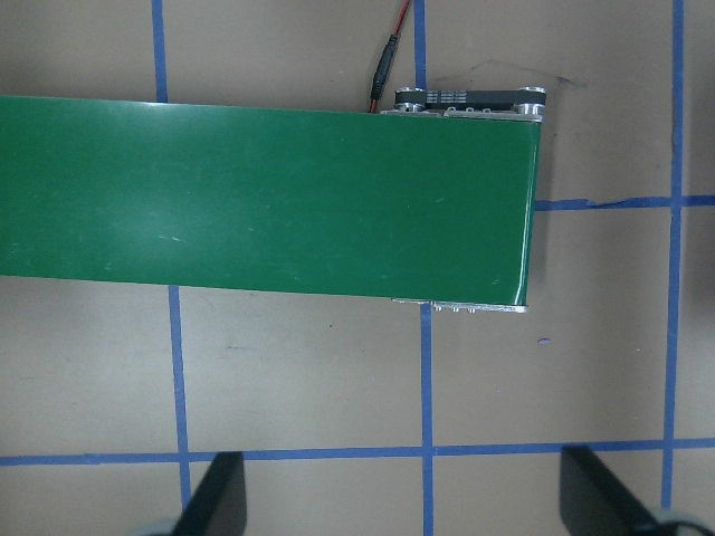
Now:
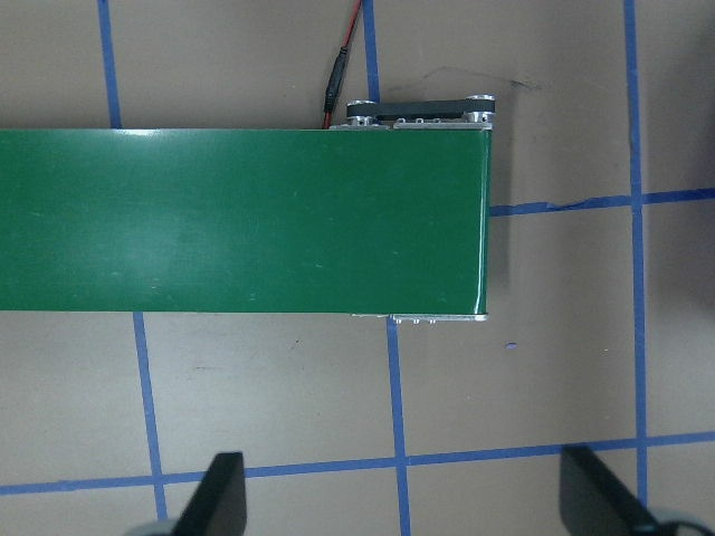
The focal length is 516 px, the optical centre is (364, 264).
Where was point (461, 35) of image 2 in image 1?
[511, 29]
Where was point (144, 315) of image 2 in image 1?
[180, 291]
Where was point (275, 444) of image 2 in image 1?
[302, 428]
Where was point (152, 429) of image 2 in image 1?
[181, 406]
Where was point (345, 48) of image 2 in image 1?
[395, 36]
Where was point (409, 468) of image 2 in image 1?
[435, 458]
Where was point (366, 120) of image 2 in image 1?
[415, 107]
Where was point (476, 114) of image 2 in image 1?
[526, 106]
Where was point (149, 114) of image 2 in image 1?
[196, 92]
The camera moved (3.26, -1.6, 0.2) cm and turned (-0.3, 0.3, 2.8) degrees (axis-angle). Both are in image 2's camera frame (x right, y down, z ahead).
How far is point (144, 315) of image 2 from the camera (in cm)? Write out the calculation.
Match in image 1: (180, 291)
Lens distortion: small
Without the rotation = (180, 291) rotated by (0.3, -0.3, -2.8) degrees = (178, 297)
Shift in x = 178 - 144 = 34 px
Pixels from centre = 178 - 364 = -186 px
Depth = (focal length · move right - pixels from centre · move ahead) / shift = (516 · 3.26 - (-186) · 0.2) / 34 = (1682.16 - (-37.2)) / 34 = 1719.36 / 34 = 50.6 cm
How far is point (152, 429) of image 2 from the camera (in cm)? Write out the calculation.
Match in image 1: (181, 406)
Lens distortion: small
Without the rotation = (181, 406) rotated by (0.3, -0.3, -2.8) degrees = (185, 412)
Shift in x = 185 - 152 = 33 px
Pixels from centre = 185 - 364 = -179 px
Depth = (focal length · move right - pixels from centre · move ahead) / shift = (516 · 3.26 - (-179) · 0.2) / 33 = (1682.16 - (-35.8)) / 33 = 1717.96 / 33 = 52.1 cm
